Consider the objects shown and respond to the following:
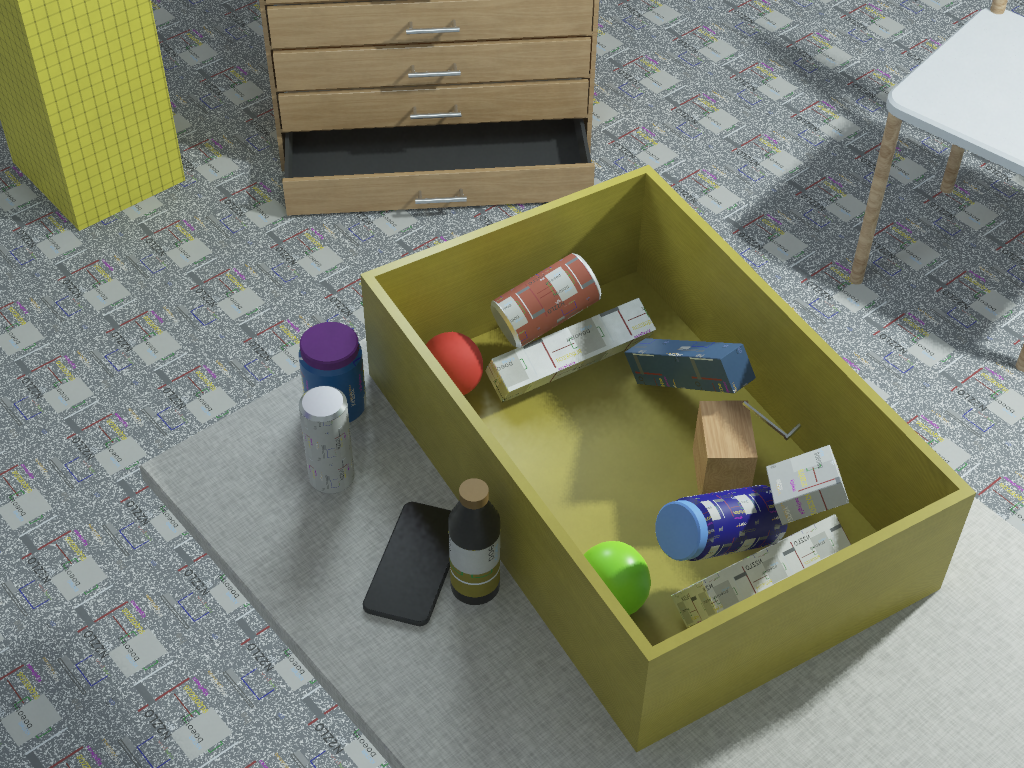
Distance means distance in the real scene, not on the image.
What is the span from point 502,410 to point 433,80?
5.060 feet

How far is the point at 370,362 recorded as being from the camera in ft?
6.11

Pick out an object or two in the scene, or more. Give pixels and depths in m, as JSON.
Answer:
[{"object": "phone", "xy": [412, 566], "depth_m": 1.680}]

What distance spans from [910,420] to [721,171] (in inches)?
31.09

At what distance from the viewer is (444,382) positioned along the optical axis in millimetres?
1647

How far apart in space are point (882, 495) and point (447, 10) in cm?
175.1

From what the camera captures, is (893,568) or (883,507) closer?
(893,568)

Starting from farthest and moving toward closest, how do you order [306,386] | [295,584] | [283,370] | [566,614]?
[283,370] → [306,386] → [295,584] → [566,614]

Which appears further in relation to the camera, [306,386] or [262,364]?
[262,364]

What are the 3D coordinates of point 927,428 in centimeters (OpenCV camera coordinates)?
(78.7, 8.4, 288.7)

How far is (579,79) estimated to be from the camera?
326.6 cm

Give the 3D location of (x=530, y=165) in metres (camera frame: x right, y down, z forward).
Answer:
(0.041, -0.485, 3.382)

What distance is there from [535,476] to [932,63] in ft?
5.05

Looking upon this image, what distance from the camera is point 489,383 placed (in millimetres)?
1874

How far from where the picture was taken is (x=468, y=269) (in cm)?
183.5

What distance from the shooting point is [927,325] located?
3073 millimetres

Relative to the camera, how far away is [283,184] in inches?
126.01

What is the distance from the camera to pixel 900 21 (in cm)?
379.3
